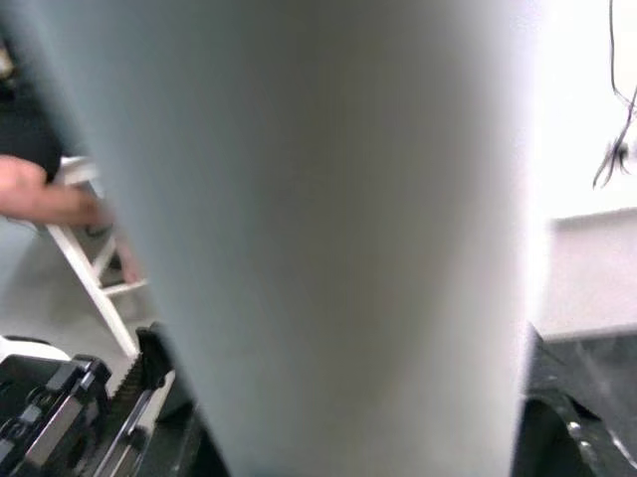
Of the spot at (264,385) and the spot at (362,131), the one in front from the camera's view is the spot at (362,131).
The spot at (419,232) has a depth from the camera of 46 mm.
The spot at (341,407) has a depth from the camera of 61 mm.
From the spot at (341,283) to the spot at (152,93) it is 30 mm.
